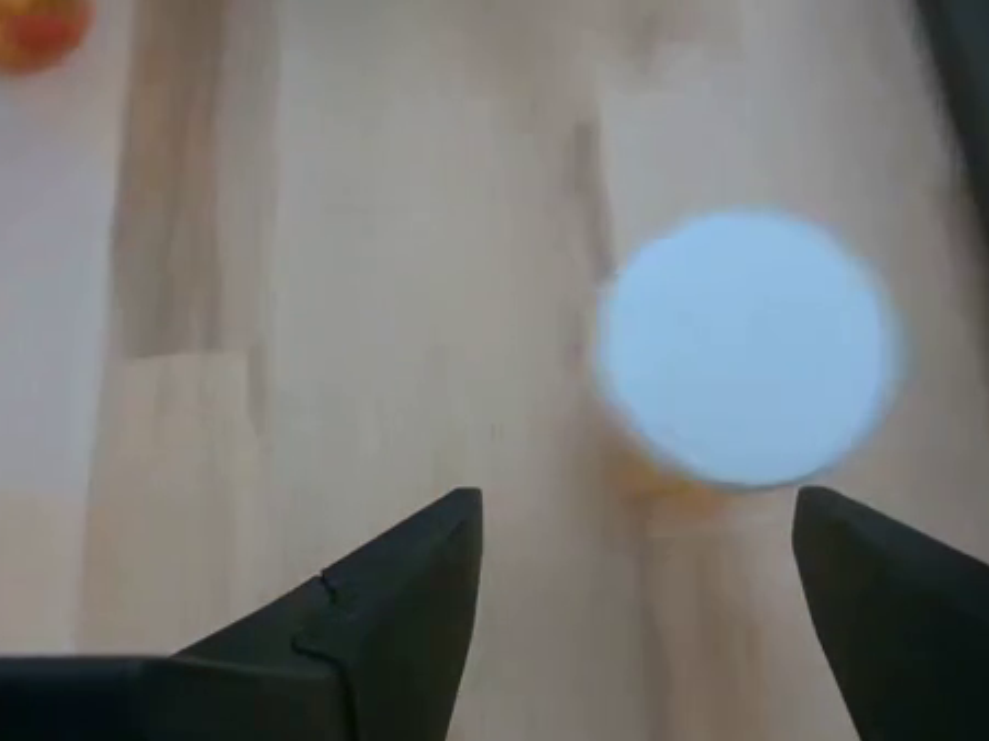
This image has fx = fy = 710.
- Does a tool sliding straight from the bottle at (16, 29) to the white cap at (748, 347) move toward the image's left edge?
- No.
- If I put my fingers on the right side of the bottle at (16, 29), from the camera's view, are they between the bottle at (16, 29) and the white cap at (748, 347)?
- Yes.
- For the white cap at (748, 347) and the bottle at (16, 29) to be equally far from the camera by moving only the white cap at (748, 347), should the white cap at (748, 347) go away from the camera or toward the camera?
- Away from the camera.
